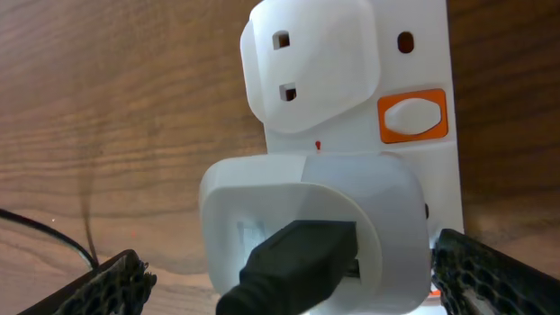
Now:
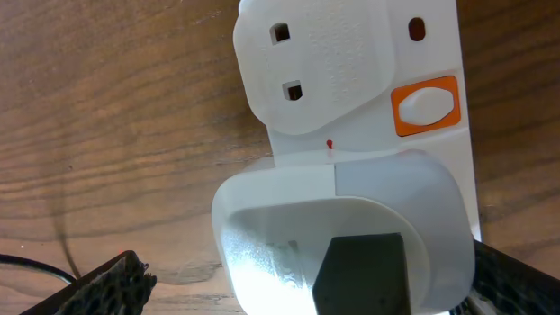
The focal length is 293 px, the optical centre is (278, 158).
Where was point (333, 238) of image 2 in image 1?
[294, 221]
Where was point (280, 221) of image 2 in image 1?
[250, 202]
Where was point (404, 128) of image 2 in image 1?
[389, 135]
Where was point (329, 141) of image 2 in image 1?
[317, 142]
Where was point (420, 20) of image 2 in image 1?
[410, 34]
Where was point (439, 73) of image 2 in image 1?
[427, 85]
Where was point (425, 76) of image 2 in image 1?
[411, 87]
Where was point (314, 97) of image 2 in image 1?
[306, 99]
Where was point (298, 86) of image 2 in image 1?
[294, 89]
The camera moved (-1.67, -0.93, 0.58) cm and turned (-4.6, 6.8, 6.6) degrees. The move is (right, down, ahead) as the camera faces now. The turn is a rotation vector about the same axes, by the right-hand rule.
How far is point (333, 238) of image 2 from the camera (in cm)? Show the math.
Match in image 1: (294, 221)
Lens distortion: small
With the camera's turn undone = (294, 221) rotated by (4.6, -6.8, -6.6) degrees = (265, 197)
Disparity in x = 265 - 333 = -68 px
Pixels from centre = 265 - 278 = -13 px
Depth = (focal length * move right - pixels from centre * move ahead) / disparity = (293 * (-1.67) - (-13) * 0.58) / (-68) = (-489.31 - (-7.54)) / (-68) = -481.77 / (-68) = 7.1 cm
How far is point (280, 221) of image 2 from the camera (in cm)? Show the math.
Match in image 1: (250, 202)
Lens distortion: small
With the camera's turn undone = (250, 202) rotated by (4.6, -6.8, -6.6) degrees = (219, 184)
Disparity in x = 219 - 280 = -61 px
Pixels from centre = 219 - 278 = -59 px
Depth = (focal length * move right - pixels from centre * move ahead) / disparity = (293 * (-1.67) - (-59) * 0.58) / (-61) = (-489.31 - (-34.22)) / (-61) = -455.09 / (-61) = 7.5 cm
